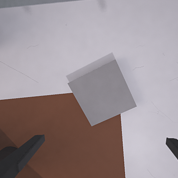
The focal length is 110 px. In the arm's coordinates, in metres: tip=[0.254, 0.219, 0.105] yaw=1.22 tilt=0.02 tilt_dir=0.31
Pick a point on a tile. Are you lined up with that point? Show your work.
Tile: at (103, 93)
Spot straight below the gripper: (103, 97)
Error right in the image ≈ -0.001 m
Error up in the image ≈ 0.007 m
Image right, in the arm's axes = (cos(yaw), sin(yaw)) = (cos(1.22), sin(1.22)) = (0.344, 0.939)
Image up, in the arm's axes = (-sin(yaw), cos(yaw)) = (-0.939, 0.344)
Move = error right * image right + error up * image up = -0.001 * (0.344, 0.939) + 0.007 * (-0.939, 0.344) = (-0.007, 0.001) m
Goal = tip + move = (0.254, 0.219) + (-0.007, 0.001) = (0.247, 0.220) m
Distance to move = sqrt((-0.007)^2 + 0.001^2) = 0.007 m
Lined up (within 0.02 m)? 0.007 < 0.02, so yes
